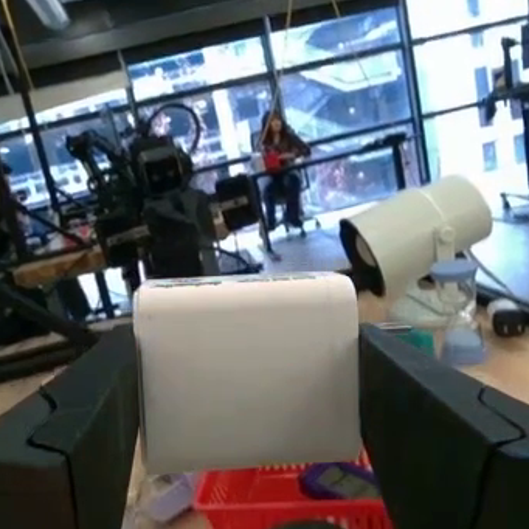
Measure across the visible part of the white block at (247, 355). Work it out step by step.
Real size ≈ 3.8 cm
Edge pixels: (242, 276), (255, 465)
Size in the image = √((255 - 242)² + (465 - 276)²) = 189 px
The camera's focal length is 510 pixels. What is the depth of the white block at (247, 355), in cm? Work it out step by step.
Distance = focal length × real size / size in the image = 510 × 3.8 / 189 = 10.3 cm
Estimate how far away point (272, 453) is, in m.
0.101
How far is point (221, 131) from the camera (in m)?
4.355
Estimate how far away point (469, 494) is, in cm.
6.3
